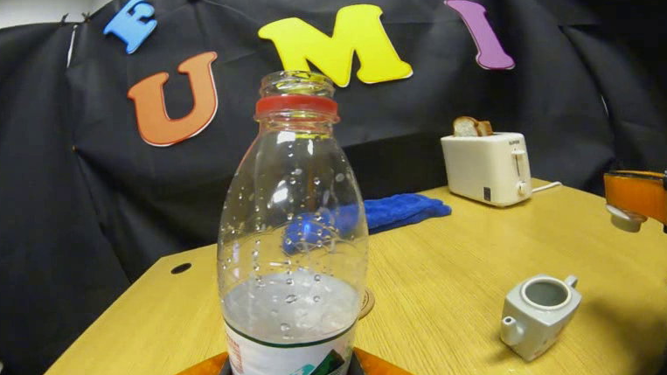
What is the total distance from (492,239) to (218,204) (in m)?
0.631

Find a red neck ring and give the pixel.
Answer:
(297, 106)

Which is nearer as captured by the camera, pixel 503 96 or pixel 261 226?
pixel 261 226

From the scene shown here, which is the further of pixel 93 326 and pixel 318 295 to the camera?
pixel 93 326

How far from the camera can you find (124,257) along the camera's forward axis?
0.657 meters

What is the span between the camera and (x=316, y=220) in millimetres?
87

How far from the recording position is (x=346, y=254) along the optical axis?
0.302 feet

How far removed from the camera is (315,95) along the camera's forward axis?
9.8cm

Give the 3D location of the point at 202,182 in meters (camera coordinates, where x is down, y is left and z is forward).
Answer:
(-0.026, 0.333, 0.664)

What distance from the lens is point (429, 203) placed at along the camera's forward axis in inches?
21.64

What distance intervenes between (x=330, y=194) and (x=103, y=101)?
93.3cm

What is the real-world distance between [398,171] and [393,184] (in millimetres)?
40

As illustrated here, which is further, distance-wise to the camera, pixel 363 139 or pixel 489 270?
pixel 363 139

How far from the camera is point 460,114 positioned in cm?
70.5

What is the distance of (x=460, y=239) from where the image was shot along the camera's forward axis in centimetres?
41.4

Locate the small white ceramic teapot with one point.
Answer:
(539,315)

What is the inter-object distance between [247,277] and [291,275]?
0.015 metres

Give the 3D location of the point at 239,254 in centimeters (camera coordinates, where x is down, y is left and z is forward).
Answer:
(2.4, 3.1, 8.5)

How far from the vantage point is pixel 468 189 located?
0.584 metres

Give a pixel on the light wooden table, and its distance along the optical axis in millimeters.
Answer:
(477, 270), 313 millimeters
